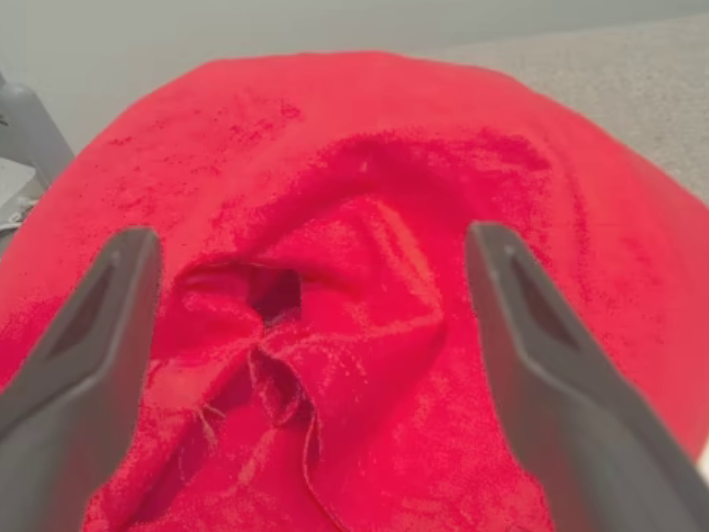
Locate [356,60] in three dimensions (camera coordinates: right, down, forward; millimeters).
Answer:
(1, -71, 261)

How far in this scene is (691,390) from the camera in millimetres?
180

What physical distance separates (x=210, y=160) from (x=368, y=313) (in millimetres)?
79

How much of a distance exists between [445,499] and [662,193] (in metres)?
0.107

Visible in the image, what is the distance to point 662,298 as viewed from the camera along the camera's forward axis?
0.622 ft

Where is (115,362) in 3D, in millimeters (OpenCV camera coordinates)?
(-25, 10, 81)

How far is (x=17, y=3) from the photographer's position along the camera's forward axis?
0.676 metres

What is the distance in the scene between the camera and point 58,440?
72 millimetres

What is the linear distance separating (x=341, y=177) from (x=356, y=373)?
6.6cm

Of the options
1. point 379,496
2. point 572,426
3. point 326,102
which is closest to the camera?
point 572,426

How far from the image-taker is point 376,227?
8.87 inches

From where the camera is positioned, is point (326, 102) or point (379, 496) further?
point (326, 102)

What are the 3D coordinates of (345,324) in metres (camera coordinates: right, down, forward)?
(-0.002, 0.016, 0.216)

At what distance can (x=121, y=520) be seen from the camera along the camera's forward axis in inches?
7.08

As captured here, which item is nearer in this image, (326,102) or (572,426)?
(572,426)

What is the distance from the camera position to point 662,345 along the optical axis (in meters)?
0.183

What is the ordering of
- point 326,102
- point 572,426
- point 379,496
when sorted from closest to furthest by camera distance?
1. point 572,426
2. point 379,496
3. point 326,102

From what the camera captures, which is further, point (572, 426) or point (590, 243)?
point (590, 243)

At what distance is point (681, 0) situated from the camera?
24.79 inches

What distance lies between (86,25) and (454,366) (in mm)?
609

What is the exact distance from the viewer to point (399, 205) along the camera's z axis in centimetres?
22.7

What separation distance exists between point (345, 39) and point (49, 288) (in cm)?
48.4

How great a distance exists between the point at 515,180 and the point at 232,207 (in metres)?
0.085
